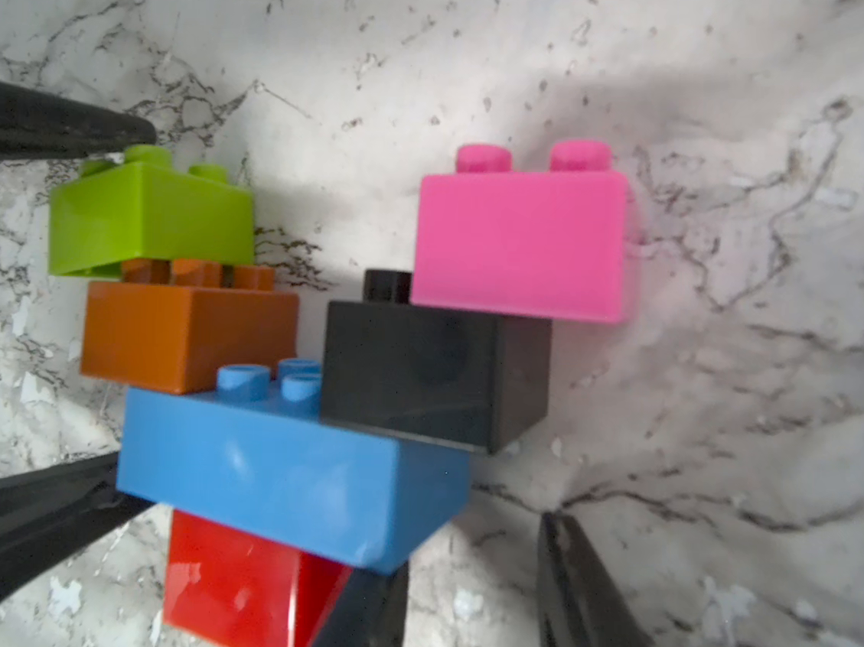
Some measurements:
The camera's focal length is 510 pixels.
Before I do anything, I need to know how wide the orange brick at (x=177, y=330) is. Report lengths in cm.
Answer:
2.6
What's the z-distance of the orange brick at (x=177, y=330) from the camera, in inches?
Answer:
3.9
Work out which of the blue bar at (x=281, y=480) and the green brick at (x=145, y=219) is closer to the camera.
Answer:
blue bar
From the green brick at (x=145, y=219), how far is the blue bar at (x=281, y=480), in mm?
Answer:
59
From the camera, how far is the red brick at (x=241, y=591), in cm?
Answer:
9.5
